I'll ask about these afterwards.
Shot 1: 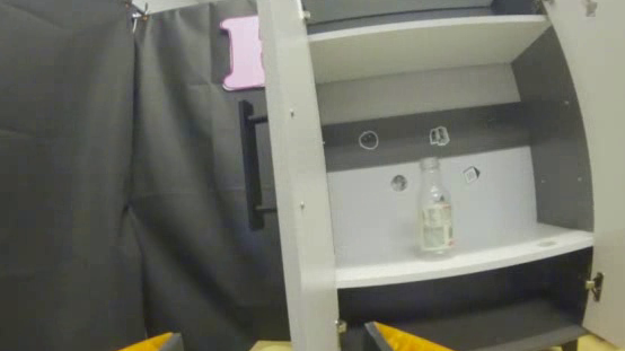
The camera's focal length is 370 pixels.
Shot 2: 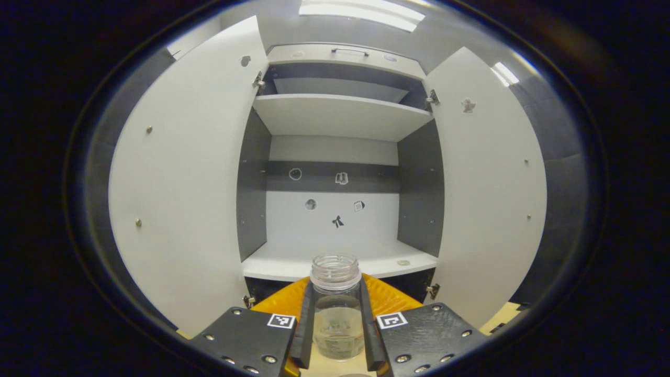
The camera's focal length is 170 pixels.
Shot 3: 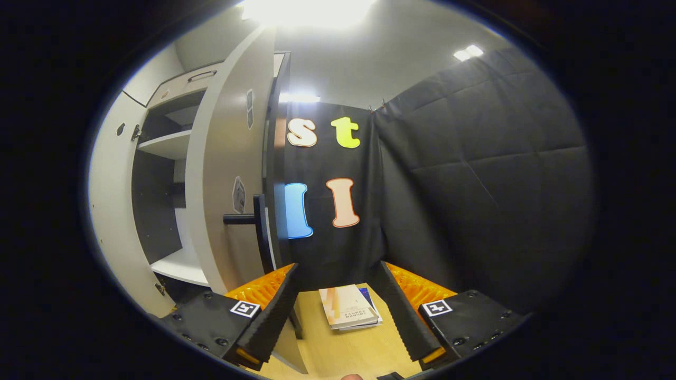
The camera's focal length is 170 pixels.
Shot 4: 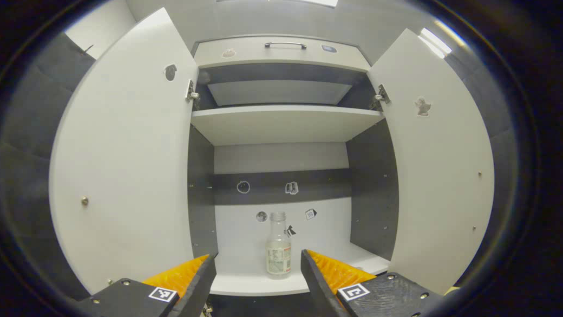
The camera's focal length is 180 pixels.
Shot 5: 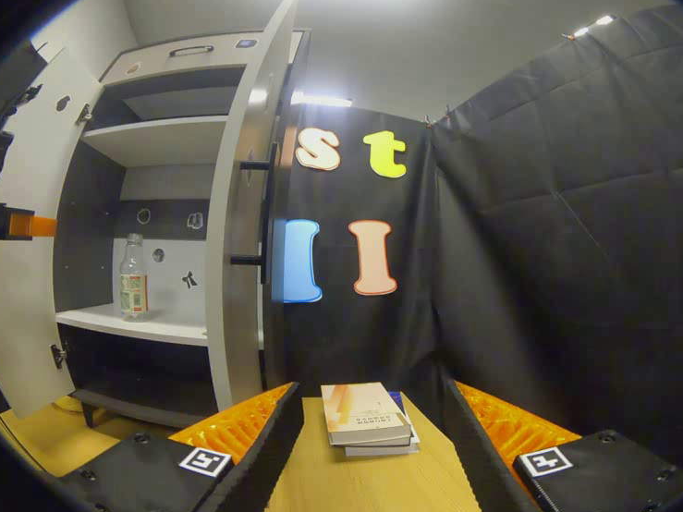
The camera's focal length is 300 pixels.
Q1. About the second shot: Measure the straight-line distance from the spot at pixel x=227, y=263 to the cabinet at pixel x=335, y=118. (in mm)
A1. About 511 mm apart.

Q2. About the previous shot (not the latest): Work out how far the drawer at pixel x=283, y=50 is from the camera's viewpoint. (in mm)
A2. 421 mm, roughly.

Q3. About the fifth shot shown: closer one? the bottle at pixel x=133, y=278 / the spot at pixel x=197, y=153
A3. The bottle at pixel x=133, y=278 is the nearer one.

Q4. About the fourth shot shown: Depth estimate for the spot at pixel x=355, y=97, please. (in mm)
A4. Roughly 540 mm from the viewpoint.

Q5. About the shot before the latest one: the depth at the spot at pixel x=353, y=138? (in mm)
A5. Around 615 mm.

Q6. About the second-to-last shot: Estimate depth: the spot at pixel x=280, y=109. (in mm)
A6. Approximately 382 mm.

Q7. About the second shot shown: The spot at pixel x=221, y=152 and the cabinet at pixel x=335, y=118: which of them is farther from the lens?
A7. The cabinet at pixel x=335, y=118 is deeper.

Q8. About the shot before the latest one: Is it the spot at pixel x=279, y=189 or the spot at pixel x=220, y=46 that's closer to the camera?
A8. The spot at pixel x=220, y=46.

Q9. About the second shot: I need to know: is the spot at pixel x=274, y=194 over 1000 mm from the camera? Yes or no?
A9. No

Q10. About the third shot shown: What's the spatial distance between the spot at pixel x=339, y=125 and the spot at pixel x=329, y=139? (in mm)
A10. Roughly 159 mm in a straight line.

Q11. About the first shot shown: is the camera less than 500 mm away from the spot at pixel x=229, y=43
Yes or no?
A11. No

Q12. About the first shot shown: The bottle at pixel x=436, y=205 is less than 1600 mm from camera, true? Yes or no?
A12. Yes

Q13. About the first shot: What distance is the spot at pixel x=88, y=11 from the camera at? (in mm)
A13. Its depth is about 982 mm.

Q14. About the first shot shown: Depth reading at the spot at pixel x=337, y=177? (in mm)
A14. 880 mm, roughly.

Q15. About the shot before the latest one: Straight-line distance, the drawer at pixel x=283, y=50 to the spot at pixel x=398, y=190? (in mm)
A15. Straight line: 534 mm.

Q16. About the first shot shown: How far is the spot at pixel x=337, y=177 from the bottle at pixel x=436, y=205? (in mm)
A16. Approximately 296 mm.

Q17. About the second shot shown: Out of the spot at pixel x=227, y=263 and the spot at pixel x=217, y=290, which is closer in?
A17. It looks like the spot at pixel x=217, y=290 is nearer.

